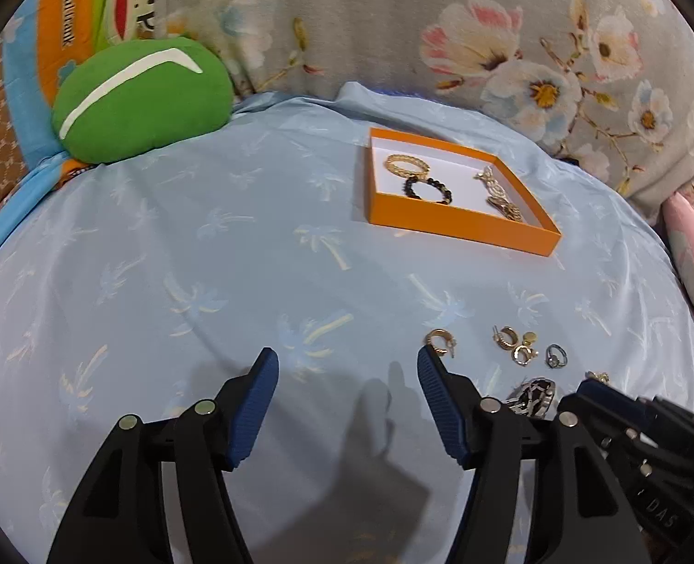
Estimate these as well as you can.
Does the green cushion at 139,97 lie beyond 8 inches of the camera? Yes or no? -> Yes.
I'd like the distance from the camera to the grey floral fabric at 369,32. Reply in plain English. -> Roughly 13.8 inches.
Depth reading at the pale blue palm-print sheet at 208,254? Reply in plain English. -> Around 7.5 inches.
Which is further into the scene, point 476,145 or point 317,510? Reply in plain English. -> Point 476,145 is more distant.
